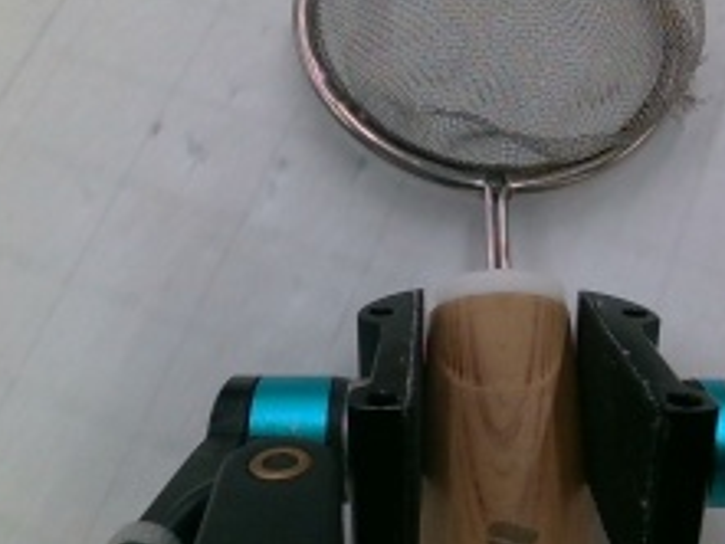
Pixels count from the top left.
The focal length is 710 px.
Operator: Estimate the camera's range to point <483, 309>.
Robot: roughly 3.4 inches
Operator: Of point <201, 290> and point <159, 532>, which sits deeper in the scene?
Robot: point <201, 290>
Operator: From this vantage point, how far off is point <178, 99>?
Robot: roughly 5.4 inches
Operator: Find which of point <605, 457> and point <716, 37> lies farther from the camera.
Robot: point <716, 37>
